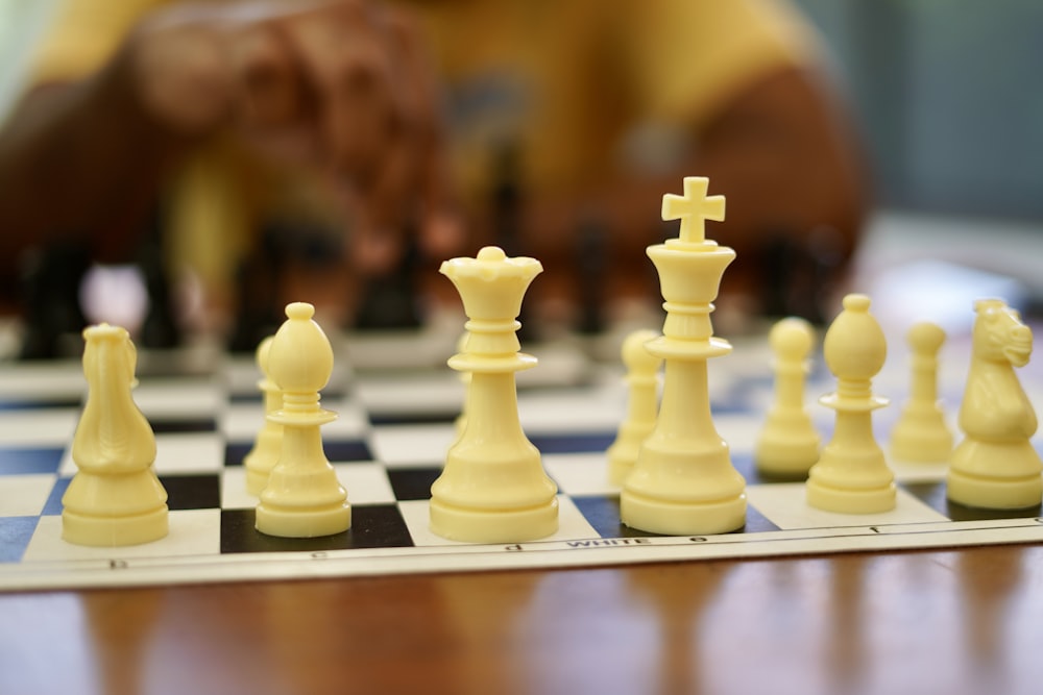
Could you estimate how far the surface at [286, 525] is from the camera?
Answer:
~19.9 inches.
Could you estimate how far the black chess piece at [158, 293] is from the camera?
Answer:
~31.5 inches.
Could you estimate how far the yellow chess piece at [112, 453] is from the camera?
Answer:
~19.8 inches.
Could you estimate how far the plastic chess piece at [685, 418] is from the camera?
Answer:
~20.6 inches.
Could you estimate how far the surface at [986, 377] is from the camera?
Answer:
~21.5 inches.
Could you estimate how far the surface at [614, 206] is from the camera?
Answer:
~40.9 inches.
